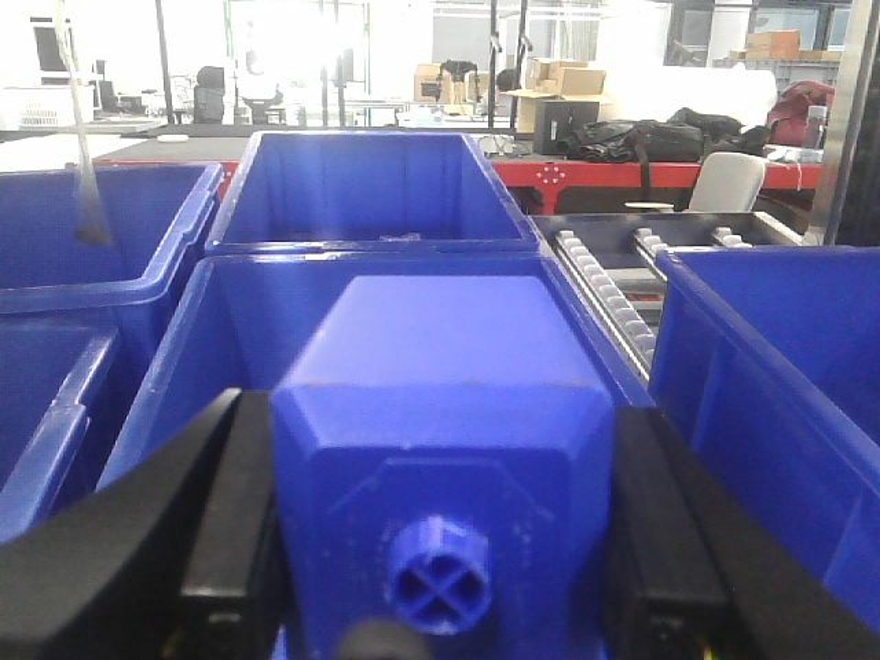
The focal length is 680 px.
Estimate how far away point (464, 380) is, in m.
0.087
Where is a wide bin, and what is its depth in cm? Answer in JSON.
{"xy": [316, 191], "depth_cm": 106.0}
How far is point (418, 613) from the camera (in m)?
0.079
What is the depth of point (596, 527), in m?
0.086
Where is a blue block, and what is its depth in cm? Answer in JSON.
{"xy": [444, 409], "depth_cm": 8.1}
